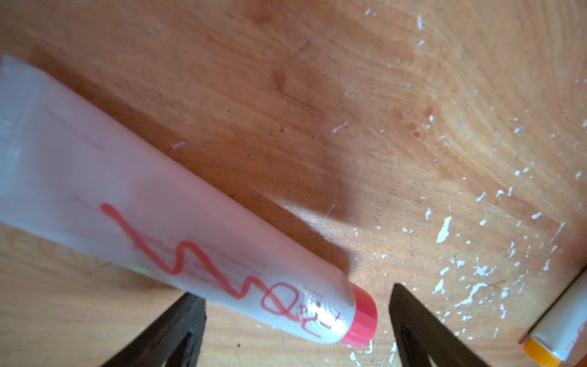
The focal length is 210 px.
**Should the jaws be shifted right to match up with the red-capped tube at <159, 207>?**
no

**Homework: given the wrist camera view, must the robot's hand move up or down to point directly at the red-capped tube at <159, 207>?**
up

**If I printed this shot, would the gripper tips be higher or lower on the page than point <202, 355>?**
higher

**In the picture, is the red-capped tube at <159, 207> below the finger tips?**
no

